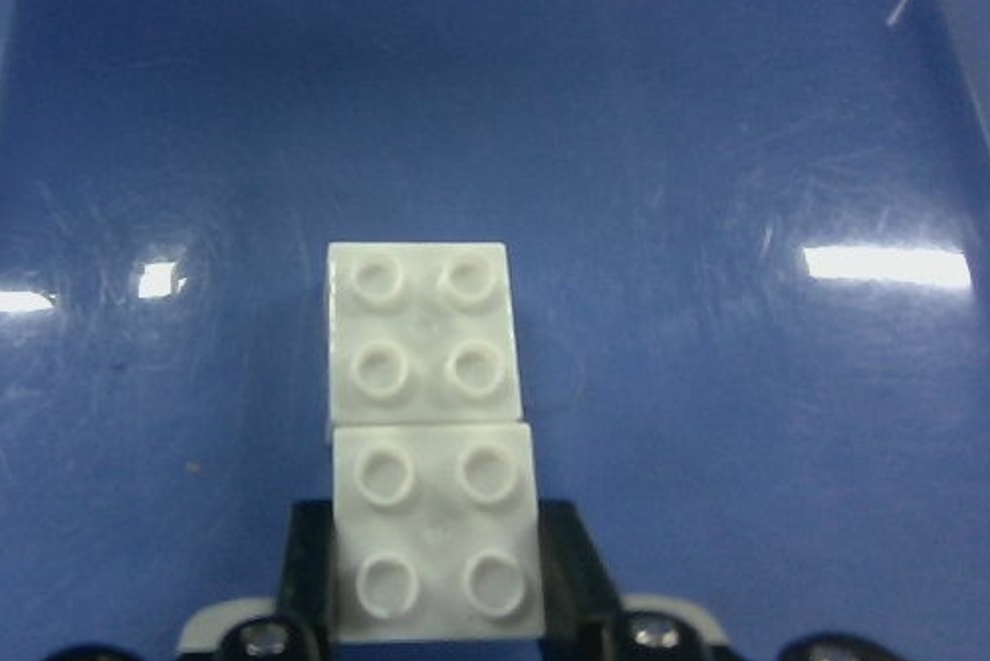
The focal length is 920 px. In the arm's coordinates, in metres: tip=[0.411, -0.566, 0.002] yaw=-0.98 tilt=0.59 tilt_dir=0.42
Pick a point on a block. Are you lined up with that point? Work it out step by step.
Block: pixel (433, 499)
Going straight down, the gripper lands at: (432, 558)
Error right in the picture: about -0.002 m
Error up in the picture: about 0.006 m
Picture right, in the arm's axes = (cos(yaw), sin(yaw)) = (cos(-0.98), sin(-0.98)) = (0.557, -0.830)
Picture up, in the arm's axes = (-sin(yaw), cos(yaw)) = (0.830, 0.557)
Move = error right * picture right + error up * picture up = -0.002 * (0.557, -0.830) + 0.006 * (0.830, 0.557) = (0.004, 0.005) m
Goal = tip + move = (0.411, -0.566) + (0.004, 0.005) = (0.415, -0.561) m
Length of the move = sqrt(0.004^2 + 0.005^2) = 0.006 m
Lined up (within 0.02 m)? 0.006 < 0.02, so yes
